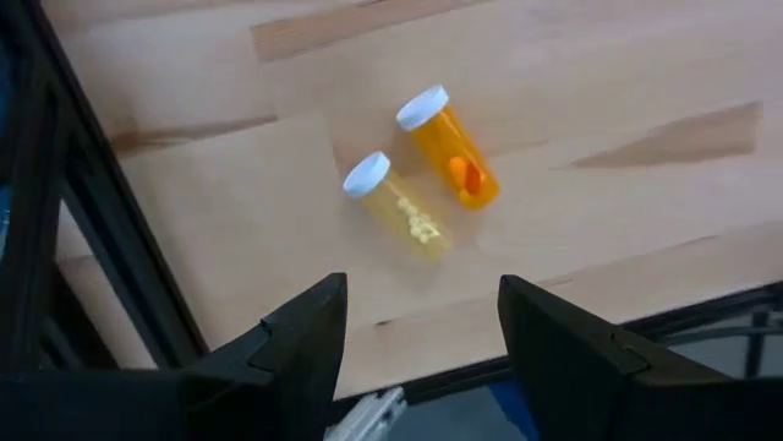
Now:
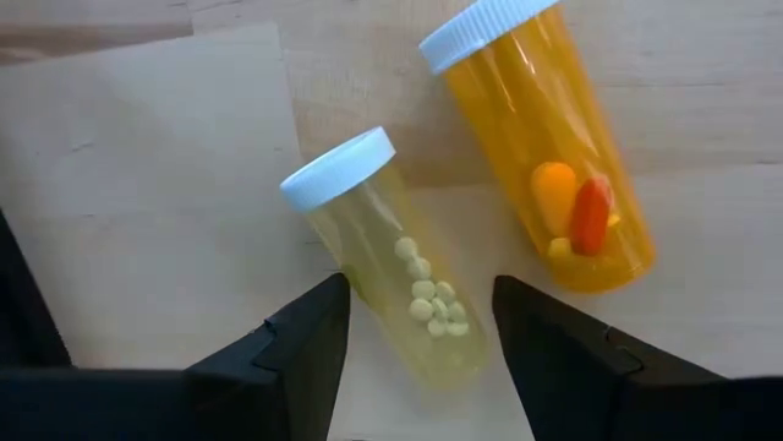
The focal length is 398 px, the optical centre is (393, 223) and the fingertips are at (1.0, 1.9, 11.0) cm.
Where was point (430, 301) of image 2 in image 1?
[418, 226]
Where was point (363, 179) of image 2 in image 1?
[382, 178]
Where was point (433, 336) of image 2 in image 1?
[420, 242]
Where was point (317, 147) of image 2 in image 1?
[346, 164]
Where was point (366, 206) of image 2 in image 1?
[385, 189]
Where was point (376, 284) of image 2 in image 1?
[392, 222]
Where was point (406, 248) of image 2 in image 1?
[403, 203]
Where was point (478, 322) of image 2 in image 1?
[443, 230]
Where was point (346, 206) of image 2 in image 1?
[376, 191]
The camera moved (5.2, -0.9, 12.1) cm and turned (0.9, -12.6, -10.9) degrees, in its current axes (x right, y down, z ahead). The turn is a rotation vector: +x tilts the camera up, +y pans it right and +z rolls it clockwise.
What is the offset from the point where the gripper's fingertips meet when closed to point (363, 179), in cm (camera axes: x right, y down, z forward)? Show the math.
In image 1: (382, 178)
Lens distortion: small
Without the rotation = (382, 178) rotated by (-0.9, 12.6, 10.9) degrees = (478, 191)
Shift in x = 478 - 363 = 115 px
Pixels from centre = 478 - 393 = 85 px
Depth = (focal length * move right - pixels from centre * move ahead) / shift = (398 * 5.2 - 85 * 12.1) / 115 = (2069.6 - 1028.5) / 115 = 1041.1 / 115 = 9.1 cm
Right of the camera = (x - centre x) * depth / focal length = (363 - 393) * 9.1 / 398 = -0.7 cm
Down from the camera = (y - centre y) * depth / focal length = (179 - 223) * 9.1 / 398 = -1.0 cm
From the fingertips = (right, down, depth) - fingertips = (-0.7, -1.0, 9.1) - (1.0, 1.9, 11.0) = (-1.7, -2.9, -1.9) cm
Between the fingers? no
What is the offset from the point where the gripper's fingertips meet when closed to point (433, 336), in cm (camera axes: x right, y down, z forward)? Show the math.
In image 1: (420, 242)
Lens distortion: small
Without the rotation = (420, 242) rotated by (-0.9, 12.6, 10.9) degrees = (505, 263)
Shift in y = 263 - 336 = -73 px
Pixels from centre = 263 - 223 = 40 px
Depth = (focal length * move down - pixels from centre * move ahead) / shift = (398 * (-0.9) - 40 * 12.1) / (-73) = (-358.2 - 484) / (-73) = -842.2 / (-73) = 11.5 cm
Right of the camera = (x - centre x) * depth / focal length = (433 - 393) * 11.5 / 398 = 1.2 cm
Down from the camera = (y - centre y) * depth / focal length = (336 - 223) * 11.5 / 398 = 3.3 cm
From the fingertips = (right, down, depth) - fingertips = (1.2, 3.3, 11.5) - (1.0, 1.9, 11.0) = (0.2, 1.4, 0.5) cm
Between the fingers? maybe
